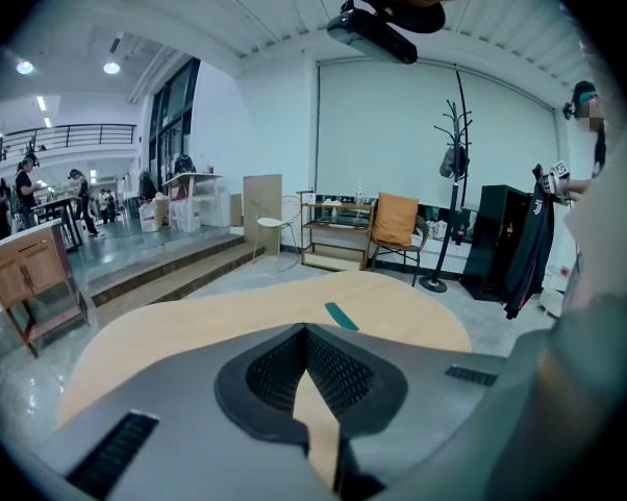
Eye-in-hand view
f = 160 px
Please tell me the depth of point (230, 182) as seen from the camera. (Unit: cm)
199.4
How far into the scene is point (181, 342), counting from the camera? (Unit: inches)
9.6
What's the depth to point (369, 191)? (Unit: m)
1.660
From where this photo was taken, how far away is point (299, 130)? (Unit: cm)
151.0
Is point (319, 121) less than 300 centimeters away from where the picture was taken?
yes
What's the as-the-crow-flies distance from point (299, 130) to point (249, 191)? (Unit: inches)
38.4
